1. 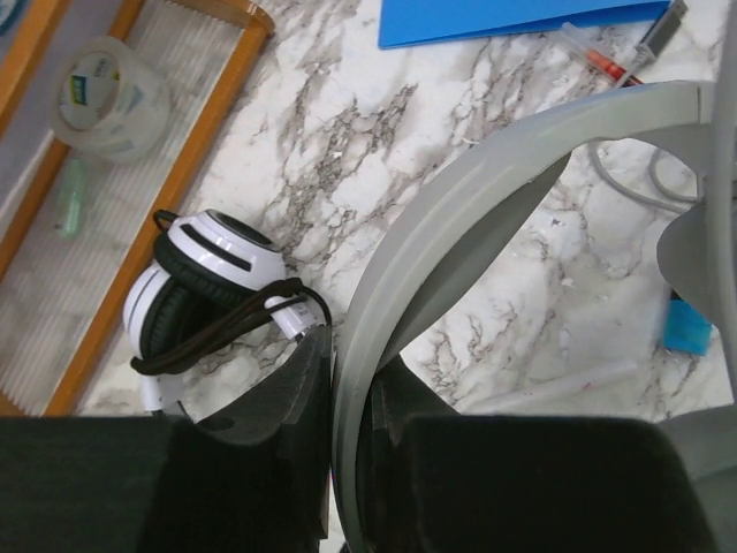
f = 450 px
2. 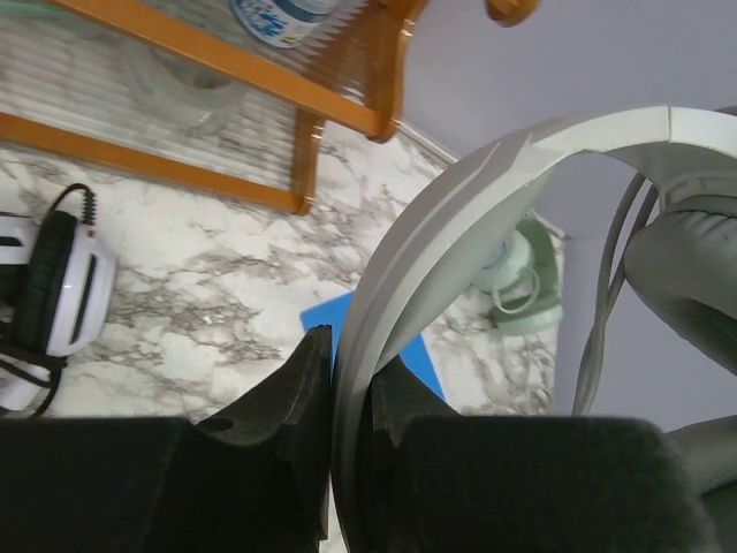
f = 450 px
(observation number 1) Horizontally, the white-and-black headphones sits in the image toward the left.
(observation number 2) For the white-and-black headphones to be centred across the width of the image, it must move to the right.
